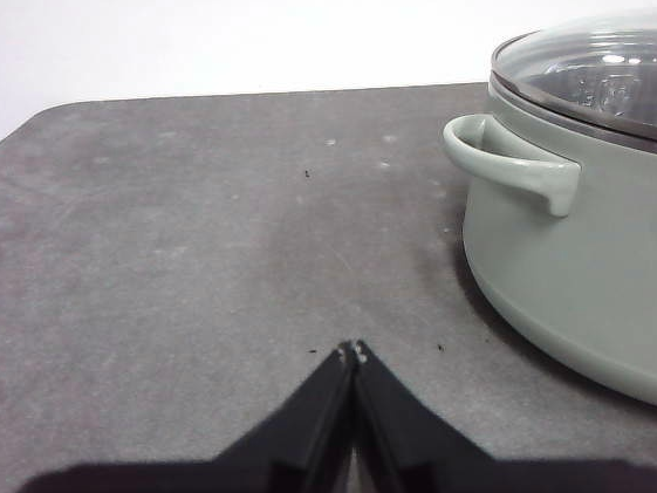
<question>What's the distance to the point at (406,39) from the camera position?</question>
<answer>76.2 centimeters</answer>
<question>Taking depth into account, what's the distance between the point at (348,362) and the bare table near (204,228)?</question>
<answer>34.5 centimeters</answer>
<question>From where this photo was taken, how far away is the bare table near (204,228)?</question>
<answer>44.3 centimeters</answer>
